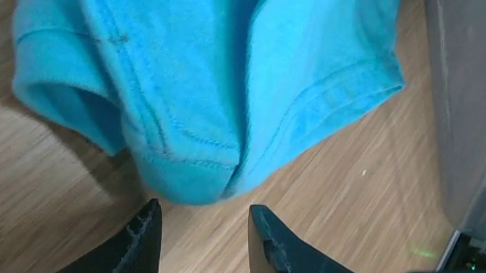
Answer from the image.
Seen from the wrist camera, the turquoise cloth at <207, 32> is offset from the fingertips by 0.1 centimeters right.
Ignoring sideways offset, the turquoise cloth at <207, 32> is ahead of the fingertips along the gripper's axis by 1.8 centimeters.
